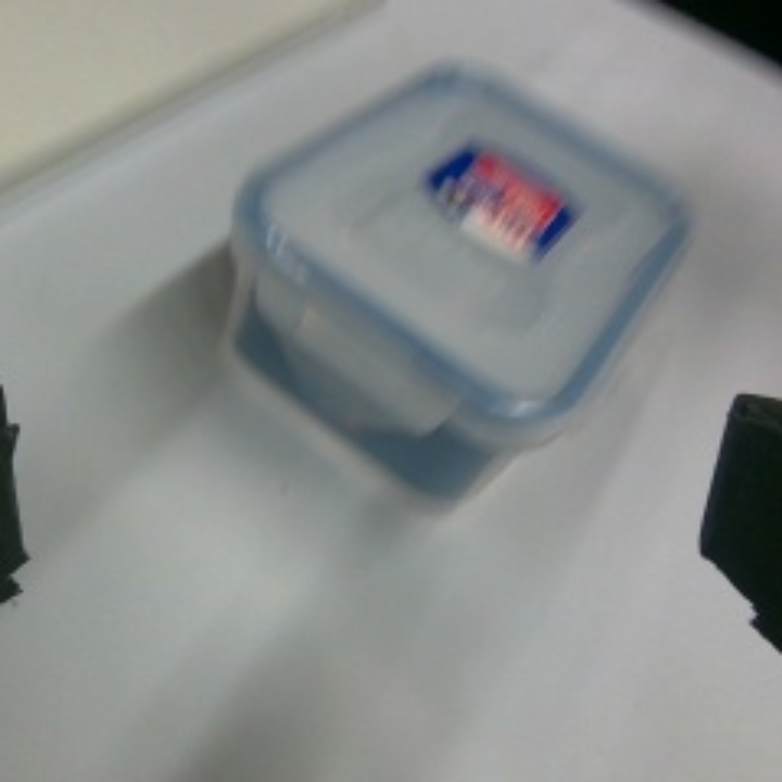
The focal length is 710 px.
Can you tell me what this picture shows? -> A slightly blurry view of a clear, square plastic container with a blue-edged lid sits on a white surface, with dark gripper fingers at the left and right edges.
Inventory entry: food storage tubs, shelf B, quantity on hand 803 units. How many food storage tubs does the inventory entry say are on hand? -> The entry lists 803 units on hand.
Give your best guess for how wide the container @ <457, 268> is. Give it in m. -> about 0.09 m
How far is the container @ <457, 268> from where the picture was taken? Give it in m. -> about 0.16 m
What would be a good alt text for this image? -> A lidded clear plastic container with a red and blue label on a white surface.
